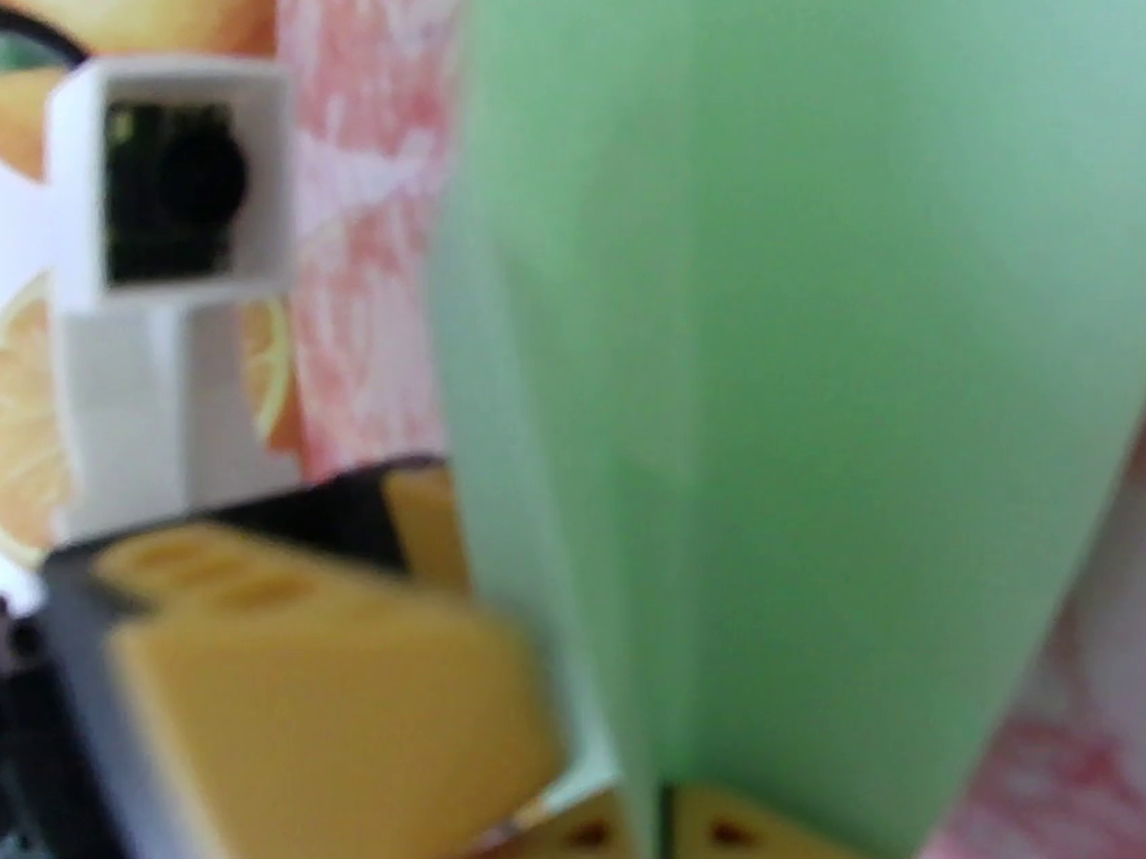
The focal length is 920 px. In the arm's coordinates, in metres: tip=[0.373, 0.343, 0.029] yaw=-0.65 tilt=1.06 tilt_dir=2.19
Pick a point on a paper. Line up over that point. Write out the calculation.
Paper: at (831, 271)
Going straight down, the gripper lands at: (693, 843)
Error right in the image ≈ 0.007 m
Error up in the image ≈ 0.060 m
Image right, in the arm's axes = (cos(yaw), sin(yaw)) = (cos(-0.65), sin(-0.65)) = (0.796, -0.605)
Image up, in the arm's axes = (-sin(yaw), cos(yaw)) = (0.605, 0.796)
Move = error right · image right + error up · image up = 0.007 · (0.796, -0.605) + 0.060 · (0.605, 0.796) = (0.042, 0.044) m
Goal = tip + move = (0.373, 0.343) + (0.042, 0.044) = (0.415, 0.387) m
Length of the move = √(0.042² + 0.044²) = 0.061 m
Lined up already (within 0.02 m)? 0.061 ≥ 0.02, so no
